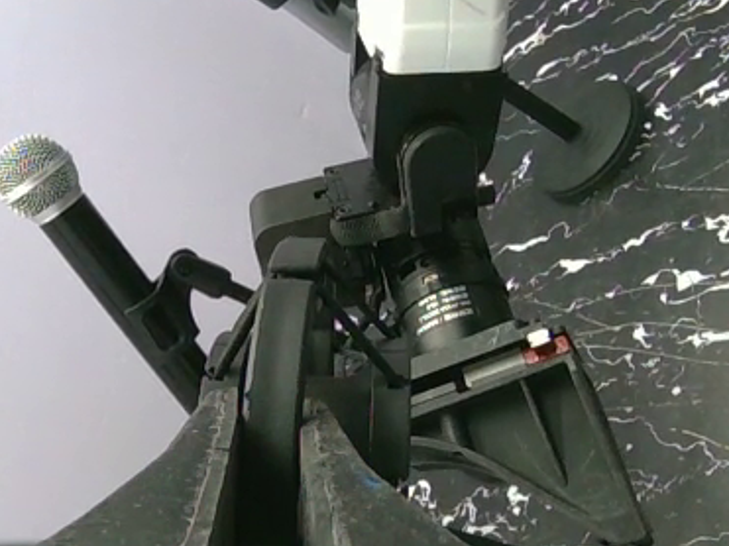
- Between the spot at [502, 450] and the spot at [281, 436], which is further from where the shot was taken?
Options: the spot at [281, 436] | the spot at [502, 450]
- the spot at [502, 450]
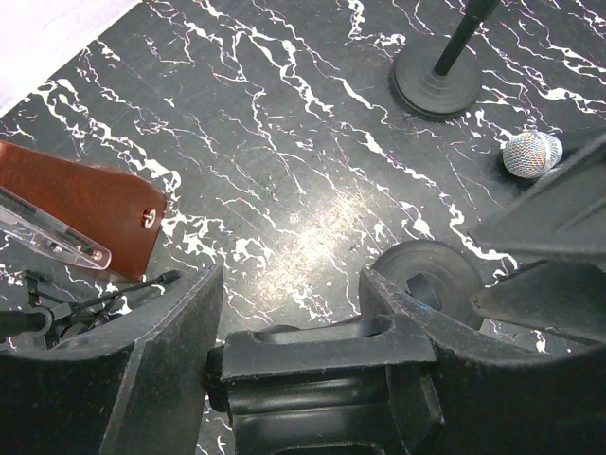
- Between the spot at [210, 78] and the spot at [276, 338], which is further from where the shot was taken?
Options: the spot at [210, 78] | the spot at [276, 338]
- the spot at [210, 78]
